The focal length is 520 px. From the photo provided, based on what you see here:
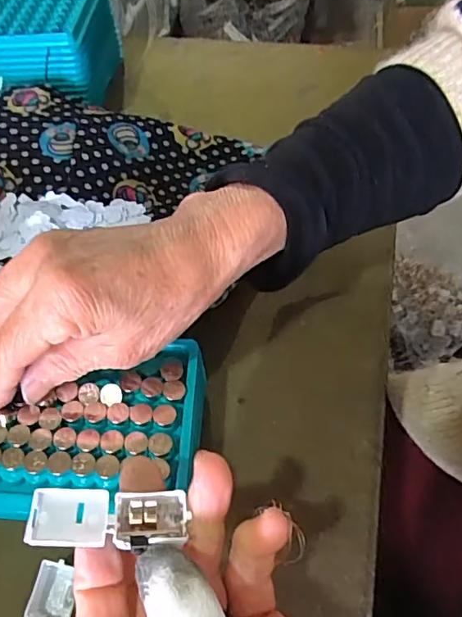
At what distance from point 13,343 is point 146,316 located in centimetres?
5.8

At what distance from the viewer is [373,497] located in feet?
0.857

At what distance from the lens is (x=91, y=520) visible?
174mm

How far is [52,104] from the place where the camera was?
16.10 inches

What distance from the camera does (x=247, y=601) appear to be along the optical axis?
0.608 feet

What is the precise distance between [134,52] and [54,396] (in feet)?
1.420

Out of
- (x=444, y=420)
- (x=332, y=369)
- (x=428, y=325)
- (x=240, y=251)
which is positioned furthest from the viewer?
(x=428, y=325)

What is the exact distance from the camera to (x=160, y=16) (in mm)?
1612

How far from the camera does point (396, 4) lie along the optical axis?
5.427ft

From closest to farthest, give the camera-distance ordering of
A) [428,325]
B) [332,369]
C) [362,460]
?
1. [362,460]
2. [332,369]
3. [428,325]

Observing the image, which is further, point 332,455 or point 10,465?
point 332,455

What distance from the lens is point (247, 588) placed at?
18.4 cm

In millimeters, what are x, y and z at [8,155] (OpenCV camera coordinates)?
(-162, -110, 379)

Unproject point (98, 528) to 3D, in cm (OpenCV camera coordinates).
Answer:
(-4.6, 7.7, 17.2)

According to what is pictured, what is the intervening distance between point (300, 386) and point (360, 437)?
43mm

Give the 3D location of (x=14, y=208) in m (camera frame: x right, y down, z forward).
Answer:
(-0.159, -0.072, 0.377)

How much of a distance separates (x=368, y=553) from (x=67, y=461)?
14.7cm

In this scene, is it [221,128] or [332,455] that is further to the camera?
[221,128]

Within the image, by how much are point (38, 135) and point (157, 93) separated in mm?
160

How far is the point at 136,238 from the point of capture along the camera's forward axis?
0.755 feet

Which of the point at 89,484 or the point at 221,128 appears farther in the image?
the point at 221,128

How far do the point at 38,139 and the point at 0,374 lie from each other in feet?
0.740

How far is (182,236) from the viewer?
0.772ft
